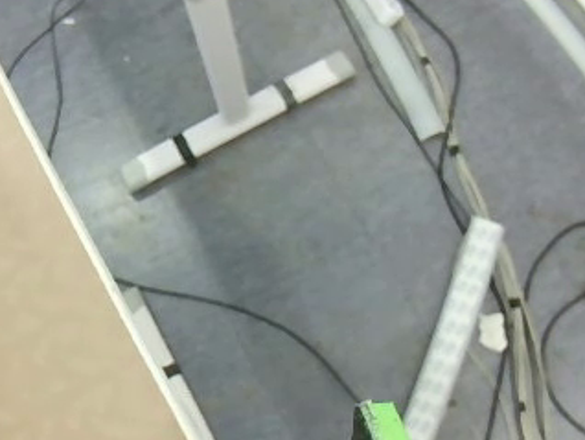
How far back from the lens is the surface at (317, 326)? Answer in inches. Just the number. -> 46.9
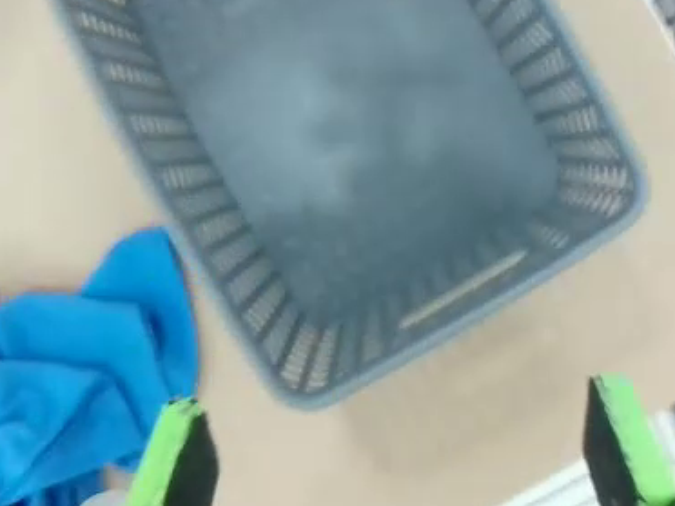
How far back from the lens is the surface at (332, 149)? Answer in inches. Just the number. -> 17.0
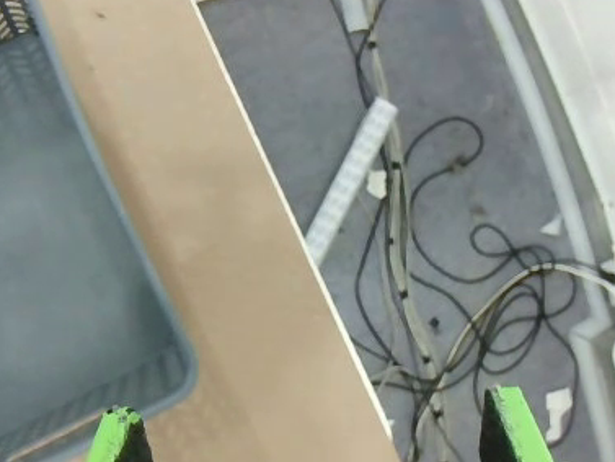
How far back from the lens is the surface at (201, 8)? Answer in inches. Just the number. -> 53.0
